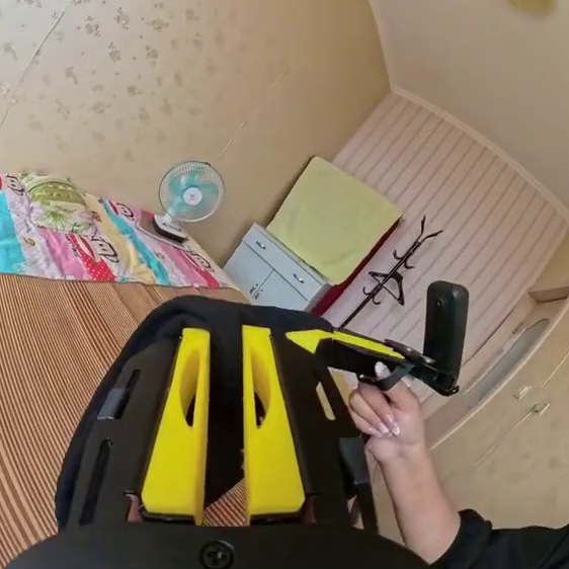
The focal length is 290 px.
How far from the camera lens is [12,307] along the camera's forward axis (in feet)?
1.405

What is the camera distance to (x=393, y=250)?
243.8cm

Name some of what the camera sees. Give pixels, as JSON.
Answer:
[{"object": "black long pants", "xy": [217, 319]}]

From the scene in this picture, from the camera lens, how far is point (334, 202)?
2.355 metres

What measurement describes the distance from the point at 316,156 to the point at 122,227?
6.015 ft

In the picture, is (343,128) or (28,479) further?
(343,128)

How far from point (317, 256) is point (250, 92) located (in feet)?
4.332

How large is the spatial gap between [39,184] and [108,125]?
431 millimetres

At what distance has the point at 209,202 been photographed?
58.87 inches

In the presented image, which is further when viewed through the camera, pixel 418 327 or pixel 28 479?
pixel 418 327

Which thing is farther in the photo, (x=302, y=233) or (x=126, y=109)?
(x=302, y=233)

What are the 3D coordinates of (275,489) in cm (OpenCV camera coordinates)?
(0.0, 4.9, 5.8)

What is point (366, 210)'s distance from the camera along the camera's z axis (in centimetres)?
228.4

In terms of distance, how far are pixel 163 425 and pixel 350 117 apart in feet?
9.348

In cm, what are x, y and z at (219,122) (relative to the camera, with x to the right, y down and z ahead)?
(-33.7, -96.1, 152.9)

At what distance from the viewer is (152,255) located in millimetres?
1138

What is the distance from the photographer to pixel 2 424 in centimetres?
25.1

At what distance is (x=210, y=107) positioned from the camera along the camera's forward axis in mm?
1417
